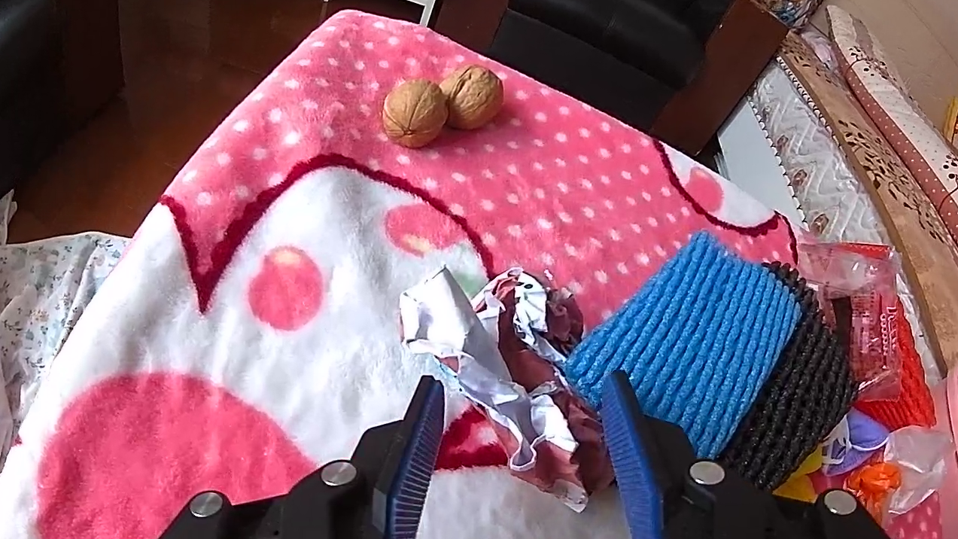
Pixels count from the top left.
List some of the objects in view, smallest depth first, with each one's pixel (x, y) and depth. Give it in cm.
1. crumpled foil wrapper: [504, 348]; 13.8 cm
2. blue knitted fabric: [697, 344]; 14.6 cm
3. black knitted fabric: [811, 385]; 15.3 cm
4. red plastic package: [854, 284]; 16.7 cm
5. walnut: [415, 111]; 20.3 cm
6. walnut: [474, 94]; 22.7 cm

